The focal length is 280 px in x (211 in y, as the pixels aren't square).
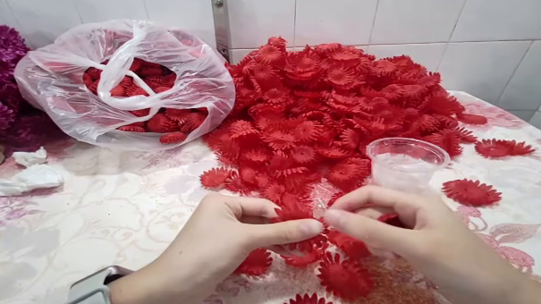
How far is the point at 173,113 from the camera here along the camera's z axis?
421mm

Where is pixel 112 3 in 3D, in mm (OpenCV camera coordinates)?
(-315, -394, 493)

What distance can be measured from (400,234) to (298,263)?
0.352 ft

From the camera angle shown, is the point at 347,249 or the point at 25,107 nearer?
the point at 347,249

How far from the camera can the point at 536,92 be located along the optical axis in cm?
66.3

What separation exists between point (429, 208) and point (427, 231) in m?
0.023

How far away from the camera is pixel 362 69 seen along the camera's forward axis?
40.5 cm

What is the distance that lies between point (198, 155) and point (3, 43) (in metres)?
0.502

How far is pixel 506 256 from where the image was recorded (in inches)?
10.64

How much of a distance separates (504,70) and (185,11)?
685 mm

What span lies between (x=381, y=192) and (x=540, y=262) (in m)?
0.162

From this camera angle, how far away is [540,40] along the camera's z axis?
57.4cm

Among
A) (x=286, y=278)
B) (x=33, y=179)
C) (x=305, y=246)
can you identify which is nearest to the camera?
(x=305, y=246)

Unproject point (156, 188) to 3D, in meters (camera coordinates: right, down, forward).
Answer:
(-0.138, 0.057, 0.334)

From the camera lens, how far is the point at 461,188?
1.075 ft

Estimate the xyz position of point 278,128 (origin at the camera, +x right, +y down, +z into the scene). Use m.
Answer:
(0.008, -0.042, 0.367)

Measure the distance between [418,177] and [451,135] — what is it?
138 mm

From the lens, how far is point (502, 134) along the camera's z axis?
450 millimetres

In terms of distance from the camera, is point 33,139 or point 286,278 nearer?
point 286,278

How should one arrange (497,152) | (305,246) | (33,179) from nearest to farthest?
(305,246) < (33,179) < (497,152)

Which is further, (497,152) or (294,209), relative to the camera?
(497,152)

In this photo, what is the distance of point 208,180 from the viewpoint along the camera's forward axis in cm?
34.2

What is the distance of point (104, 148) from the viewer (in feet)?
1.343
